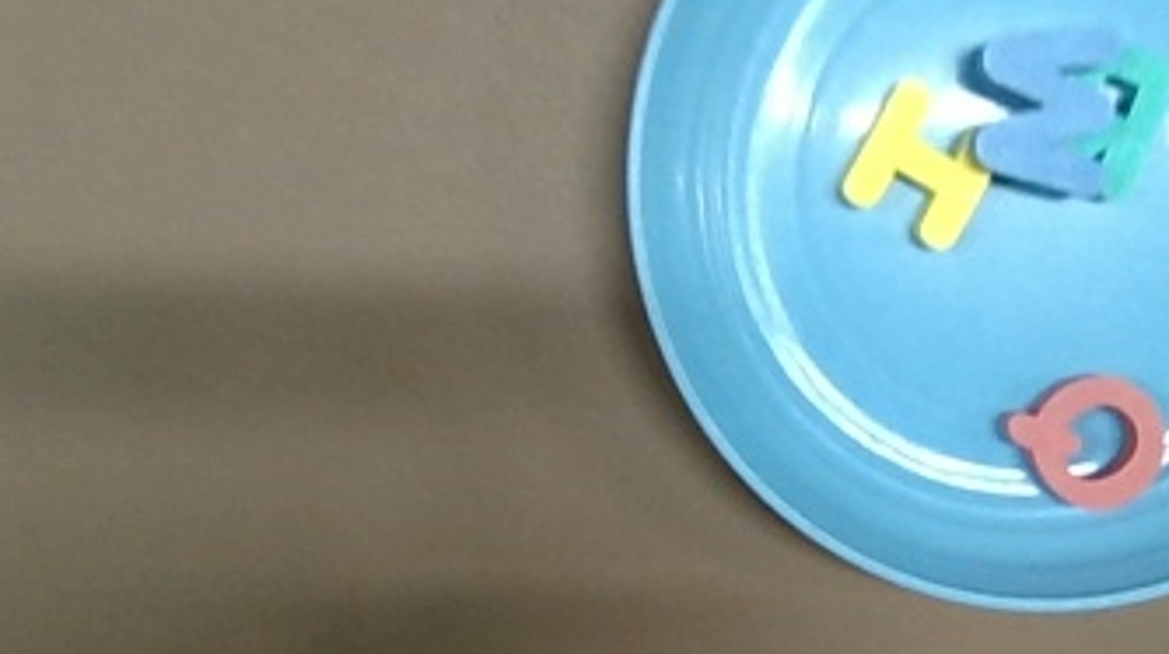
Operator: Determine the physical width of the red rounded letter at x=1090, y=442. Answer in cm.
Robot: Roughly 3.3 cm.
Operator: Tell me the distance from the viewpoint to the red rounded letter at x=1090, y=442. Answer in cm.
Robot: Estimated at 32.6 cm.
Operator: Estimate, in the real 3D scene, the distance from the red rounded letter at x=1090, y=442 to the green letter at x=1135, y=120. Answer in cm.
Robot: Close to 7.7 cm.
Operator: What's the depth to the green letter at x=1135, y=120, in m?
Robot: Around 0.315 m.
